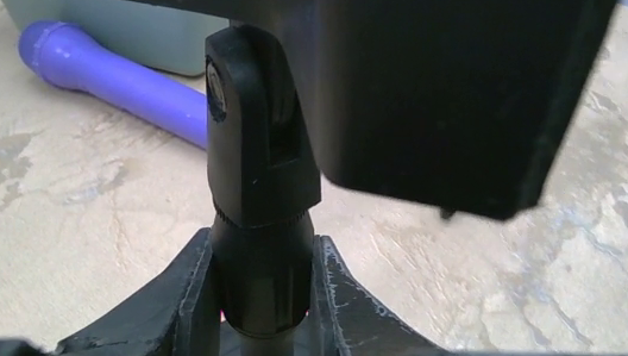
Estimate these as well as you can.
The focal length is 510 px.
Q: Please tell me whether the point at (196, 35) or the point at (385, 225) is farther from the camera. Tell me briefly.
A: The point at (196, 35) is deeper.
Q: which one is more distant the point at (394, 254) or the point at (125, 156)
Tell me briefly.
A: That's the point at (125, 156).
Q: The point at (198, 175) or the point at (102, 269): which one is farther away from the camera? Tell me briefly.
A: Farther: the point at (198, 175)
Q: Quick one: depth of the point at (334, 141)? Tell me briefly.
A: Estimated at 0.060 m.
